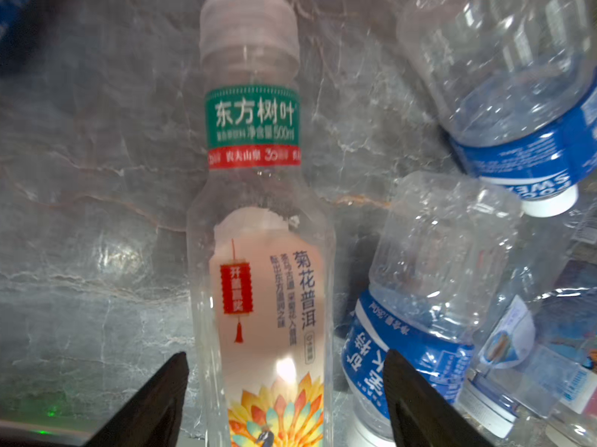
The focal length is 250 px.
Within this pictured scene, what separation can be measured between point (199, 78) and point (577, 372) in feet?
0.96

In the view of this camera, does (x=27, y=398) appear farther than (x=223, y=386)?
Yes

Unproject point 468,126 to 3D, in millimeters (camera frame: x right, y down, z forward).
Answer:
(91, -49, 141)

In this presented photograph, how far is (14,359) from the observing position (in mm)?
122

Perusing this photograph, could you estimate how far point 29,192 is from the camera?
0.11 metres

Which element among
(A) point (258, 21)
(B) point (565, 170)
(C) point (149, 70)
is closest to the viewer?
(A) point (258, 21)

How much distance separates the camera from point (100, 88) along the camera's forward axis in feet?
0.37

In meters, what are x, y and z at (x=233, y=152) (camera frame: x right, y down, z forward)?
(-0.026, -0.026, 0.096)

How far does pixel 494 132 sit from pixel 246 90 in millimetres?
128

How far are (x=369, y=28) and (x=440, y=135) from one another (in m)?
0.08

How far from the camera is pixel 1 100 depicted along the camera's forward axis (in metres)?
0.10

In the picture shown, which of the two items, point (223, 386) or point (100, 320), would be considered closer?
point (223, 386)

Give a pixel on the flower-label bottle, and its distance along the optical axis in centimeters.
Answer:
(263,310), 8.8 centimeters

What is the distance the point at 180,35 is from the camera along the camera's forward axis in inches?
4.69

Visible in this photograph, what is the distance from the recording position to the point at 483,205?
0.414 feet

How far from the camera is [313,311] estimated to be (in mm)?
96

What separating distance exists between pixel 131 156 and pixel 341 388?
0.656 ft

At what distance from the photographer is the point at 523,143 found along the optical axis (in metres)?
0.13
